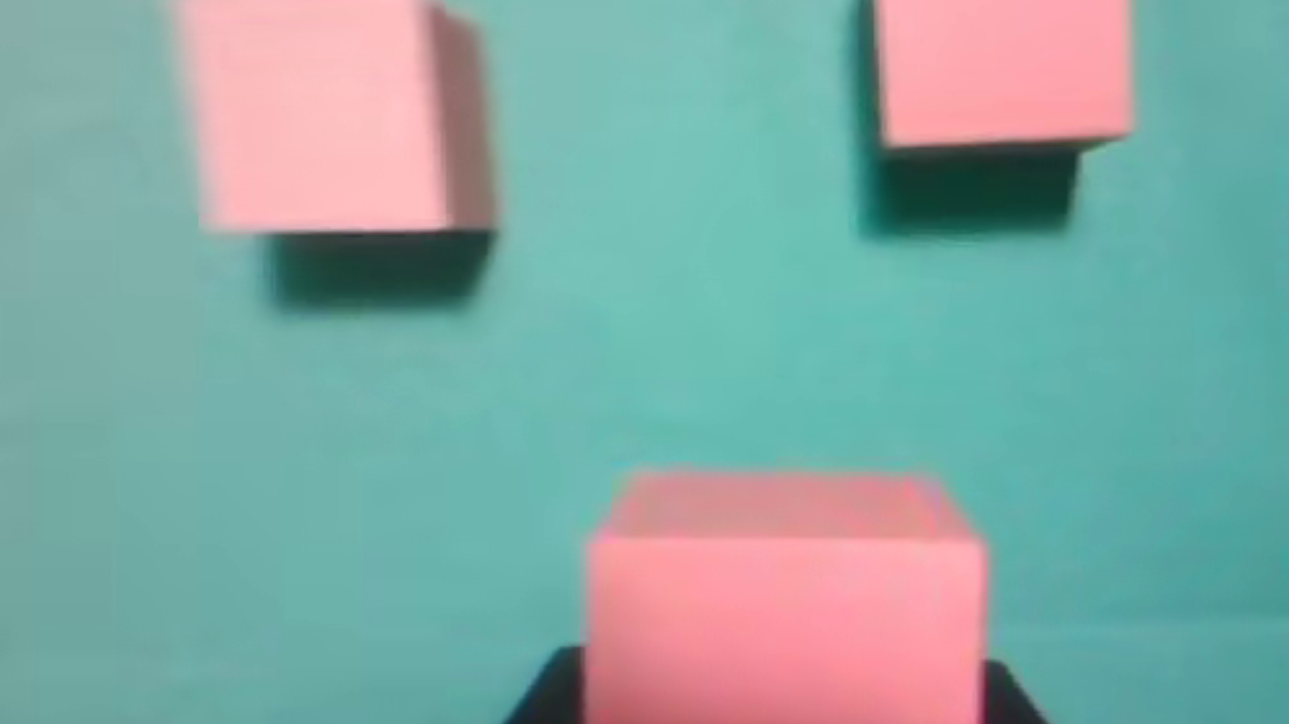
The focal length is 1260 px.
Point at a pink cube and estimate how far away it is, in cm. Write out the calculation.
Pixel: (785, 645)
Endpoints: (585, 691), (979, 705)
Apparent size = √((979 - 585)² + (705 - 691)²) = 394 px
Actual size ≈ 2.9 cm
Distance = focal length · actual size / apparent size = 1260 · 2.9 / 394 = 9.3 cm
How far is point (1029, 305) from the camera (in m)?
0.186
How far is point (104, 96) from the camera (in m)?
0.183
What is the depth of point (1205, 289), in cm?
18.5
